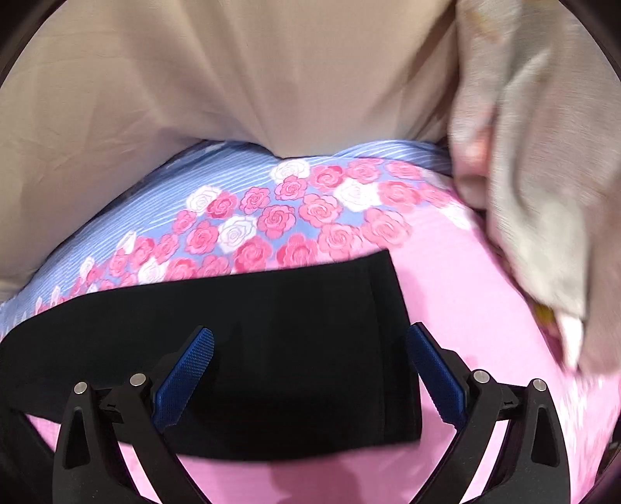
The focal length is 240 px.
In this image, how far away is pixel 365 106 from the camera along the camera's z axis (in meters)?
0.167

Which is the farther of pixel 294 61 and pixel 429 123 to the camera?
pixel 429 123

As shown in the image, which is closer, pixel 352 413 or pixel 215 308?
pixel 352 413

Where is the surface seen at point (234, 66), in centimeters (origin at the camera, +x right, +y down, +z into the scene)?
(-5.5, -13.8, 12.1)

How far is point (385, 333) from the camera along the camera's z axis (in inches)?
4.96

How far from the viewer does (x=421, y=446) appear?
8.9 centimetres

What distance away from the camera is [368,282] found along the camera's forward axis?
146 mm

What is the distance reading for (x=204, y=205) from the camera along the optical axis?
202 millimetres

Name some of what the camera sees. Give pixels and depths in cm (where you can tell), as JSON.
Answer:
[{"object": "crumpled beige floral cloth", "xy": [543, 202]}, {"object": "leg cuff", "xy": [392, 341], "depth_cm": 12.3}, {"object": "bed", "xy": [466, 295], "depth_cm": 13.2}, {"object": "big beige sheet", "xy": [233, 78], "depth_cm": 13.0}]

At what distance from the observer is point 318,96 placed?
0.504 feet

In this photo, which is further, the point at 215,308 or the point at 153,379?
the point at 215,308

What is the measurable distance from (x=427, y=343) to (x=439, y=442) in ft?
0.221

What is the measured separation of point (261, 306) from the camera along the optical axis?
14.6 centimetres

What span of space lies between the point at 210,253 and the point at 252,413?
12.0 cm

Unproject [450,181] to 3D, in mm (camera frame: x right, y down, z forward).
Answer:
(127, -74, 187)

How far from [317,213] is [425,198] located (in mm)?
90

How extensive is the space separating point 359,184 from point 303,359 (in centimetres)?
14.3

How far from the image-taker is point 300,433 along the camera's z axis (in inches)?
3.96
